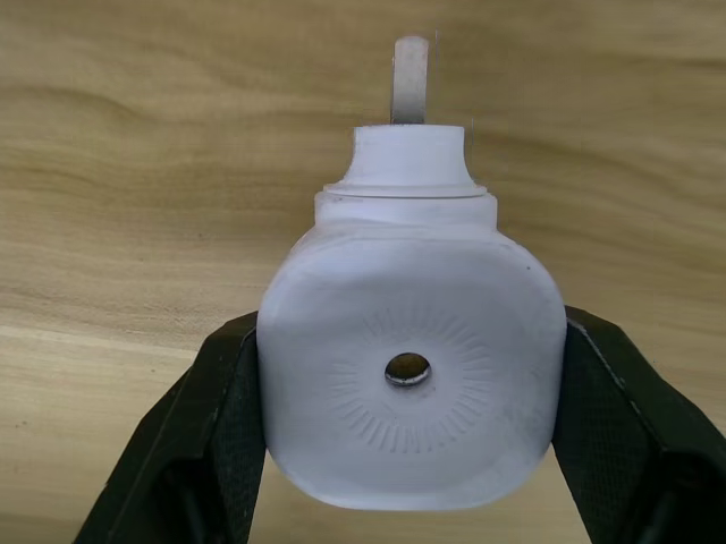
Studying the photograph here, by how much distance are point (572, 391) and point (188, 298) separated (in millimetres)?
117

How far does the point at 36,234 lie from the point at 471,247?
13.8 cm

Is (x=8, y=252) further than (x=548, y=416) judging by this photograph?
Yes

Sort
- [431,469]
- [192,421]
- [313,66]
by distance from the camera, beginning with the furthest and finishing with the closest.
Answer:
[313,66] > [431,469] > [192,421]

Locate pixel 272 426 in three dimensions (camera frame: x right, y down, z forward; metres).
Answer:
(-0.017, 0.029, 0.083)

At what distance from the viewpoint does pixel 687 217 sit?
0.136 m

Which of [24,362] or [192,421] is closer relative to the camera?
[192,421]

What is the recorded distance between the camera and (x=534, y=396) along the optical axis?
7.9 centimetres

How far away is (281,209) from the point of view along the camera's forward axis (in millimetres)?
136

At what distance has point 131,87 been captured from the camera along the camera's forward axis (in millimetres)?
126

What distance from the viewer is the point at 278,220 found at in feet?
0.448

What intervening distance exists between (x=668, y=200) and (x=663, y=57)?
42 millimetres

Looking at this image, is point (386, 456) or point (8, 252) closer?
point (386, 456)

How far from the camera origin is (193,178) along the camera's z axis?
13.4 centimetres

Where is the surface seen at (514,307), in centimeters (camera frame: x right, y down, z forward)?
(2.6, 0.6, 7.5)

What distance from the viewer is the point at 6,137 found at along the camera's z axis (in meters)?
0.129

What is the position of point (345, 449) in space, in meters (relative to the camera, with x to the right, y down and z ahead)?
(-0.003, 0.033, 0.083)

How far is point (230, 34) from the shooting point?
0.122 meters

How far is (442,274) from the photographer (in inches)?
2.93

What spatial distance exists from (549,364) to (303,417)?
46 mm

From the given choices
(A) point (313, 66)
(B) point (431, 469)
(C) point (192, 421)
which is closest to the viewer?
(C) point (192, 421)

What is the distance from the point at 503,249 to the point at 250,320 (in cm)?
5.0

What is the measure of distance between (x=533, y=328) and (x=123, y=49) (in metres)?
0.131
